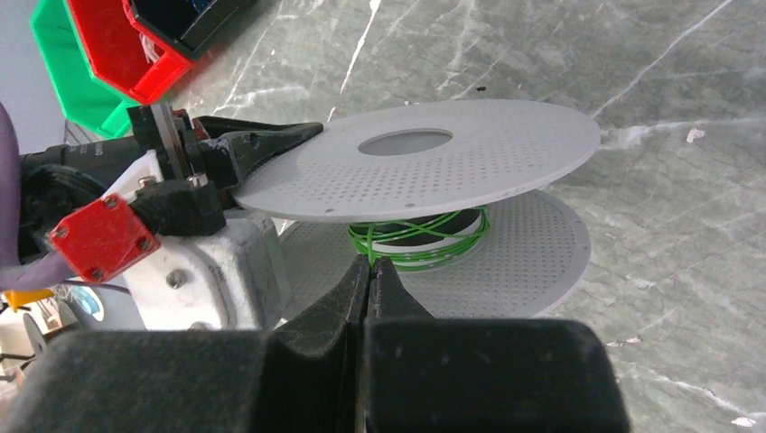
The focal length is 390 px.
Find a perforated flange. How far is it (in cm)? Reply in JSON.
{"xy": [424, 160], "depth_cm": 16.6}
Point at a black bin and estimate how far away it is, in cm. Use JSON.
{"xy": [187, 24], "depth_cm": 43.8}
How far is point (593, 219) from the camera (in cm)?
28.5
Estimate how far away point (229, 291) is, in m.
0.121
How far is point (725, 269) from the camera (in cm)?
24.9
